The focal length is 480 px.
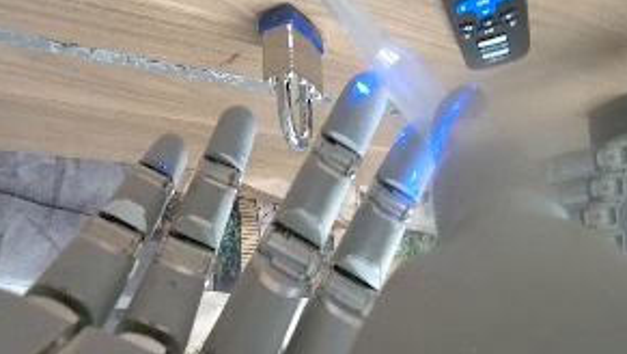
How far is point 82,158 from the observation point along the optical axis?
0.56 metres

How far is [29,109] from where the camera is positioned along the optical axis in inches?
16.35

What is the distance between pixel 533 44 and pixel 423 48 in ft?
0.27

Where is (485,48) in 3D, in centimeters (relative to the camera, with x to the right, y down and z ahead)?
(10.8, -7.3, 33.6)

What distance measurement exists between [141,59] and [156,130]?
15.5cm

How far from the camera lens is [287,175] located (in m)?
0.71

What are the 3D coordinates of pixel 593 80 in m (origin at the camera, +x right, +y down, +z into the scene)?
(0.246, -0.074, 0.472)

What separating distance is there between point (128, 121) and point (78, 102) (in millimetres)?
60

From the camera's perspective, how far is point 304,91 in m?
0.32

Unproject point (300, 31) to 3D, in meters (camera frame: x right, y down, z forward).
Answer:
(-0.010, -0.082, 0.316)

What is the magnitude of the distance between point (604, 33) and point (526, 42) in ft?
0.30

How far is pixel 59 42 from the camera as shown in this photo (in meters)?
0.32

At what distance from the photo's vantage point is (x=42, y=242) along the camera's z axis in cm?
52.9

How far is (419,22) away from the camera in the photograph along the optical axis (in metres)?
0.35

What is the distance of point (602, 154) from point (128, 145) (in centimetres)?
45.0

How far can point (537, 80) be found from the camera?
1.511 feet

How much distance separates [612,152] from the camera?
0.40 meters
